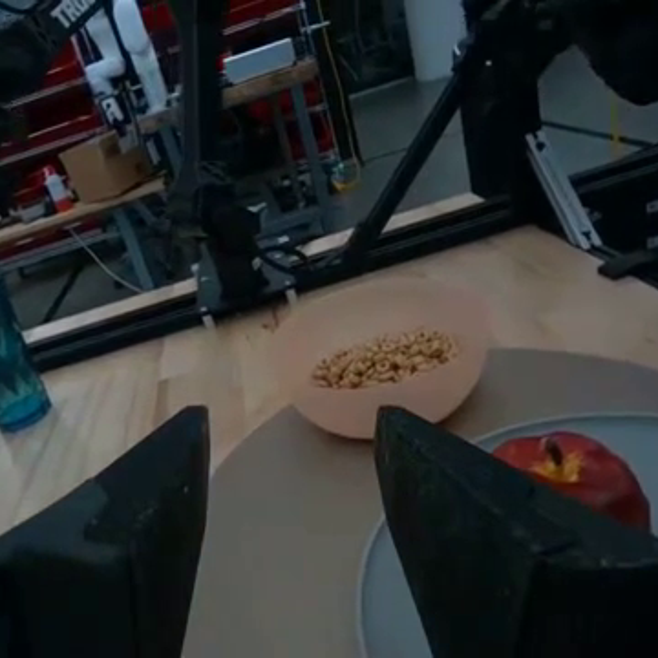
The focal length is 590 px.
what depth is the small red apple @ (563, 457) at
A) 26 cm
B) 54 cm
A)
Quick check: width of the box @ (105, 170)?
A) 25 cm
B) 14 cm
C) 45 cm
A)
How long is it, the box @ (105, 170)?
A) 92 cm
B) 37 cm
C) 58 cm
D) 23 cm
B)
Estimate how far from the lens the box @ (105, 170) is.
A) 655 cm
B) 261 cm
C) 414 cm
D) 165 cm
B)
